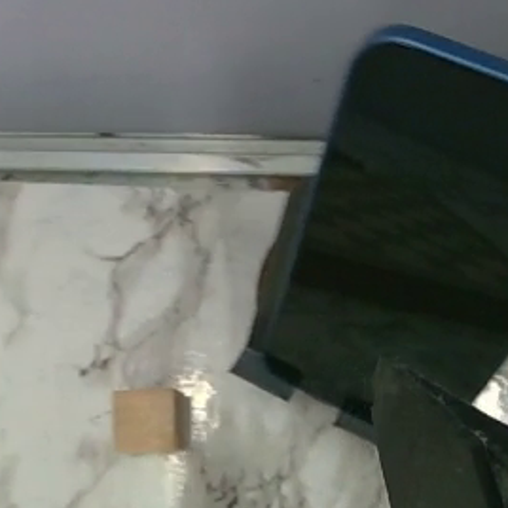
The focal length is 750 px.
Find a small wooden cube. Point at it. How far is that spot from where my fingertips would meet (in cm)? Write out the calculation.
Where the fingertips would meet: pixel (158, 387), depth: about 14.9 cm
Small wooden cube: pixel (152, 417), depth: about 29.6 cm
Ahead = object depth - fingertip depth = 29.6 - 14.9 = 14.7 cm
Right of the fingertips: about -0.8 cm
Down from the fingertips: about 3.2 cm
Total distance = sqrt(ahead^2 + right^2 + down^2) = sqrt(14.7^2 + (-0.8)^2 + 3.2^2) = 15.1 cm
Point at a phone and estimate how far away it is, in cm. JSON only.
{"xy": [476, 171], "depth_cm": 17.8}
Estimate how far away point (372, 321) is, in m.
0.235
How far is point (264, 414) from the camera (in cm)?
31.4
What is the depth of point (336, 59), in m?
0.312
